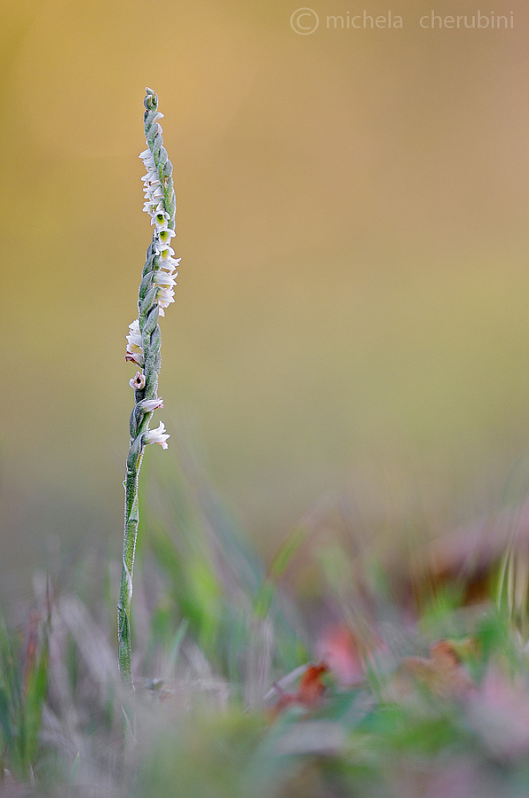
1. Of the white flower at (x=134, y=344) and the point at (x=64, y=669), which has the smaller depth?
the white flower at (x=134, y=344)
2. Can you tell how far the spiral flower arrangement is from the camera? Give it in centimeters.
roughly 22.8 centimetres
3. Work out how far the white flower at (x=134, y=344) is from the point at (x=490, y=551). Give it in centimeters.
roughly 15.3 centimetres
4. Camera-to-point at (x=524, y=681) range? Give it in centimeters.
roughly 22.0 centimetres
5. distance from the spiral flower arrangement at (x=148, y=346) to the point at (x=233, y=540)? Give it in centimeters.
roughly 11.4 centimetres
6. What distance is the point at (x=233, y=540) from the camera at? Give it in centimeters.
roughly 31.9 centimetres
7. Estimate how far from the lens the point at (x=490, y=551) is. Give it in centimeters.
roughly 30.6 centimetres
8. In the actual world, the point at (x=524, y=681) is how far from the point at (x=64, y=669)? Give it in centimeters.
roughly 14.2 centimetres
